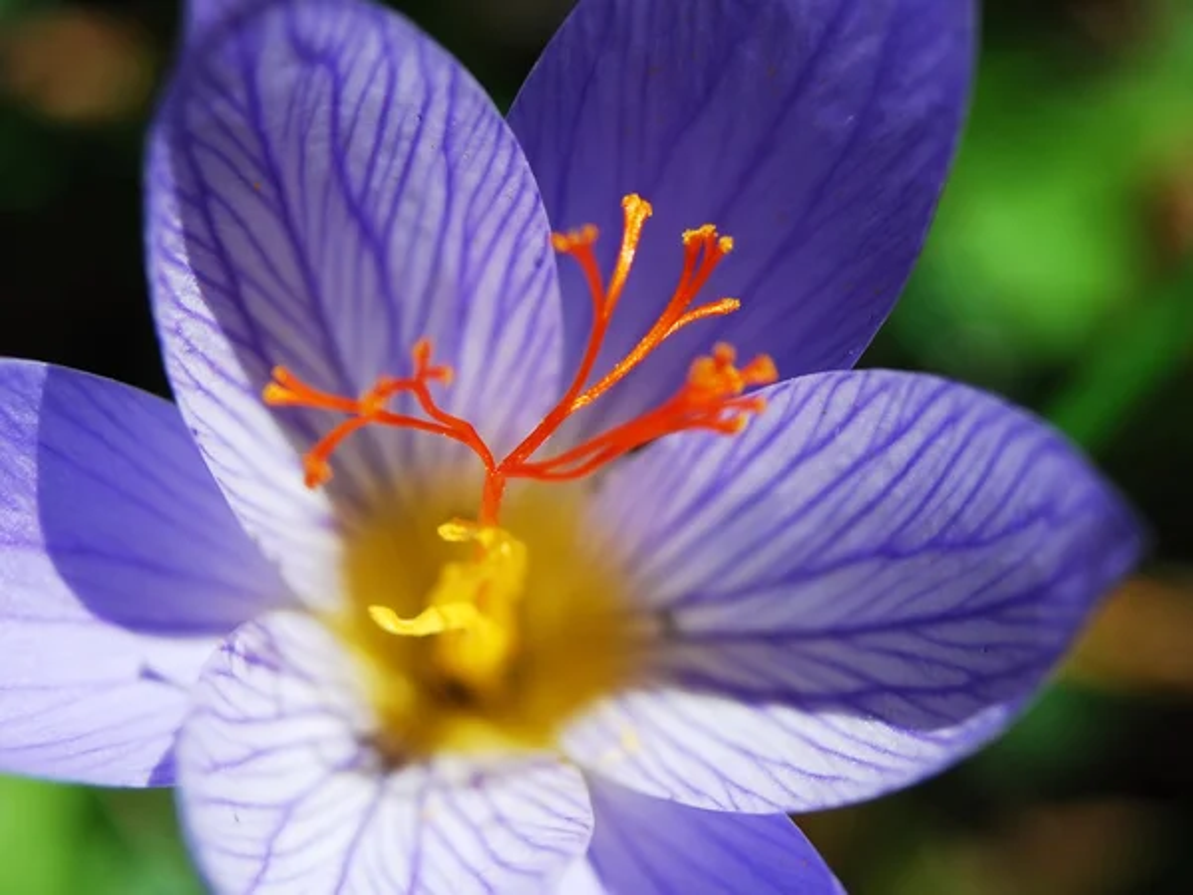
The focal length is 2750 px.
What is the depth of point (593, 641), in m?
0.13
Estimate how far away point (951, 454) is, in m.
0.11
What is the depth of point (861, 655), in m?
0.12
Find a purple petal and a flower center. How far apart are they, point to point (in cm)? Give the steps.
Purple petal: at (848, 591), depth ≈ 11.7 cm
Flower center: at (502, 557), depth ≈ 12.5 cm
Gap in the image plane ≈ 1.5 cm
Depth gap = 12.5 - 11.7 = 0.8 cm
Distance = √(gap in the image plane² + depth gap²) = √(1.5² + 0.8²) = 1.7 cm
